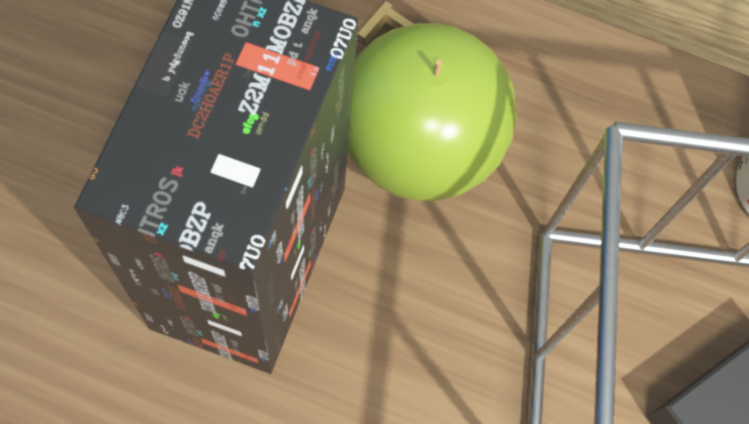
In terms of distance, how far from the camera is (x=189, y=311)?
0.40m

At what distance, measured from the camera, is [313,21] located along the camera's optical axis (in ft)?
1.14

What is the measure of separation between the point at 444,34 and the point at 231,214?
0.560 feet

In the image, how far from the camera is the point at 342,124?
1.328 ft

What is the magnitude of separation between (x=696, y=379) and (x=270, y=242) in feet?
0.78

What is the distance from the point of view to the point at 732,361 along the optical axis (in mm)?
449

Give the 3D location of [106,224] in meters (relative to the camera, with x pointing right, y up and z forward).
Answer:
(-0.085, -0.004, 0.325)

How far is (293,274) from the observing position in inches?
16.49

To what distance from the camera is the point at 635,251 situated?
19.32 inches

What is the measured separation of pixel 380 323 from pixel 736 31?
1.14 metres

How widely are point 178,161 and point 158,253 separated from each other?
1.28 inches

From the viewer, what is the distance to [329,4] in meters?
0.54

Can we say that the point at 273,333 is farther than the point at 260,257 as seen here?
Yes

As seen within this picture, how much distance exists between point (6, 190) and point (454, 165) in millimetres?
215

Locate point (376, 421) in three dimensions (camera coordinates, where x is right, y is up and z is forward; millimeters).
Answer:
(1, -94, 461)

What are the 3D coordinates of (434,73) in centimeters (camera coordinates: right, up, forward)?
(2.5, 5.9, 43.7)

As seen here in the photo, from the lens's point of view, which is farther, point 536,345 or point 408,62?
point 536,345

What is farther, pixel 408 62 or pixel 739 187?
pixel 739 187

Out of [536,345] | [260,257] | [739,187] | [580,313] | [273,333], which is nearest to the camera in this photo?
[260,257]

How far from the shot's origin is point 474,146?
44.3 centimetres

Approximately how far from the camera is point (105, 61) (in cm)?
51.6

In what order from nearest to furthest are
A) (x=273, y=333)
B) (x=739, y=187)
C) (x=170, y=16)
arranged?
(x=170, y=16) < (x=273, y=333) < (x=739, y=187)

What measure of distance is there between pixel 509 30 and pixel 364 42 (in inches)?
3.01
